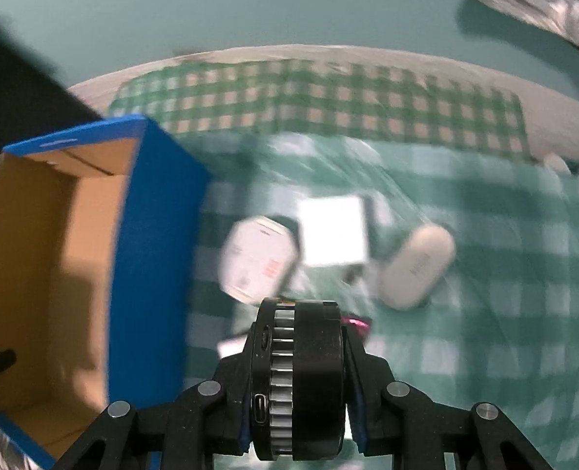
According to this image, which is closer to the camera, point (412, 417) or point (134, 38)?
point (412, 417)

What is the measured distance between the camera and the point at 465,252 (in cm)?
22.8

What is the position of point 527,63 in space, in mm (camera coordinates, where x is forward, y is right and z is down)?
(459, 551, -424)

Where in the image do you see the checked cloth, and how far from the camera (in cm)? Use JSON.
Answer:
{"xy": [535, 332], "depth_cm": 20.0}

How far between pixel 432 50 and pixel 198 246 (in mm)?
667

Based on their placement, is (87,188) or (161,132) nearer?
(161,132)

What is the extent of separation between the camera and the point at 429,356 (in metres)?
0.22

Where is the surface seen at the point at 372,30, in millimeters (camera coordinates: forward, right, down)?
(542, 177, -459)

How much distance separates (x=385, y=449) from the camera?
0.06 metres

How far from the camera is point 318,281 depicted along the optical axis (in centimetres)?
24.4

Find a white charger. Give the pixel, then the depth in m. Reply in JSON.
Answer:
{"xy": [332, 232], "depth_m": 0.224}

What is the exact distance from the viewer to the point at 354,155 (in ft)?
0.85

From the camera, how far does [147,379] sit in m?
0.19

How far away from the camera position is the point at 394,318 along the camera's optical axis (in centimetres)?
22.9

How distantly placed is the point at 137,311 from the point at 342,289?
0.518ft

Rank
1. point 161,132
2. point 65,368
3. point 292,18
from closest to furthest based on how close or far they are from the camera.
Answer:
1. point 161,132
2. point 65,368
3. point 292,18

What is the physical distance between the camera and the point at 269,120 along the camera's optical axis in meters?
0.65

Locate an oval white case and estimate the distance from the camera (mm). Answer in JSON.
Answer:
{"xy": [415, 266], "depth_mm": 209}

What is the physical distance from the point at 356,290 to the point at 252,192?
4.89 inches

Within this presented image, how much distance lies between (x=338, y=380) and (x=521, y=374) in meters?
0.25
